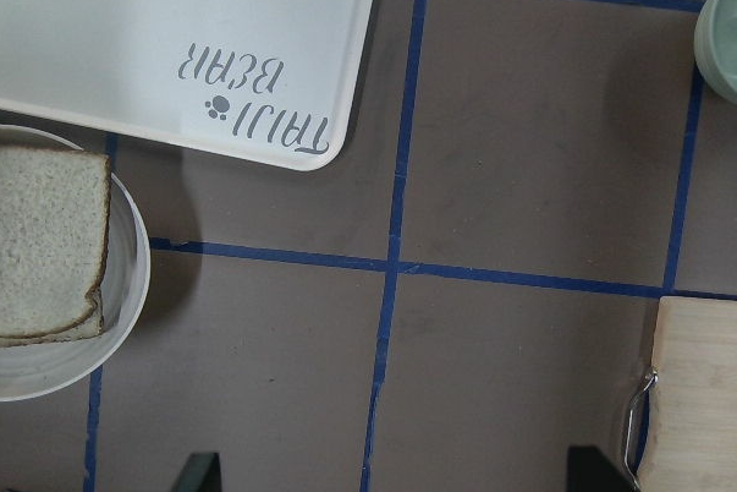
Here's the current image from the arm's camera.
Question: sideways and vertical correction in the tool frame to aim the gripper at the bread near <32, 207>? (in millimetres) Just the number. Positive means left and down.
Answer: (236, -71)

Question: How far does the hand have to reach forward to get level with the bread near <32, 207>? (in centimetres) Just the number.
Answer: 24.7

